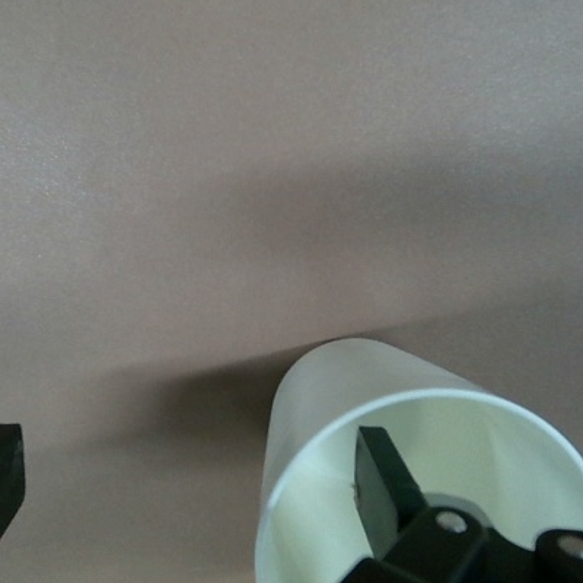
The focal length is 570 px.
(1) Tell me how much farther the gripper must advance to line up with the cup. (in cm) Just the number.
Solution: 3.2
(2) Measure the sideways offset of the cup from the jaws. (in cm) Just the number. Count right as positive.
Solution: 9.7
